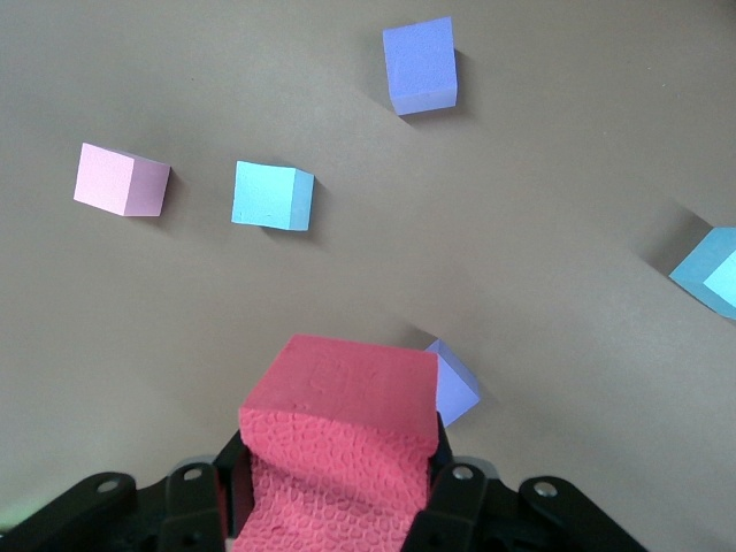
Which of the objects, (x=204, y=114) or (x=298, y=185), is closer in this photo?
(x=298, y=185)

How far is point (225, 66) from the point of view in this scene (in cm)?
47.8

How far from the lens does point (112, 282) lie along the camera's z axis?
20.91 inches

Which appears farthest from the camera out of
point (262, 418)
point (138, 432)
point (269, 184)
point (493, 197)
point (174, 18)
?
point (138, 432)

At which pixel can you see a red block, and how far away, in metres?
(339, 449), 0.131 metres

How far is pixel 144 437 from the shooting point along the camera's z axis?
1.805 feet

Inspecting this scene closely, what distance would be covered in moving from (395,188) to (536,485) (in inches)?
15.16

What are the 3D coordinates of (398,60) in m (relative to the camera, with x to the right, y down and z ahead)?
(0.024, -0.196, 0.393)

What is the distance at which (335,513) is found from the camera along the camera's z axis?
0.438 feet

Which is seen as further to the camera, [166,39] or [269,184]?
[166,39]

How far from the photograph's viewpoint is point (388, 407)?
14.1 cm

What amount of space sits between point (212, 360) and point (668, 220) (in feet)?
1.67

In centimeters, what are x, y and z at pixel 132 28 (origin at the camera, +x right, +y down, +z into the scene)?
(-26.5, -28.0, 49.0)

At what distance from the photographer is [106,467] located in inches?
22.20

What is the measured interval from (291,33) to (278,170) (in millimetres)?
161

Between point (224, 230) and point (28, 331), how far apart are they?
30.0cm

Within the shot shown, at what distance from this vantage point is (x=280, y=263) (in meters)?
0.50

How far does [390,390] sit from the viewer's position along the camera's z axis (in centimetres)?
15.1
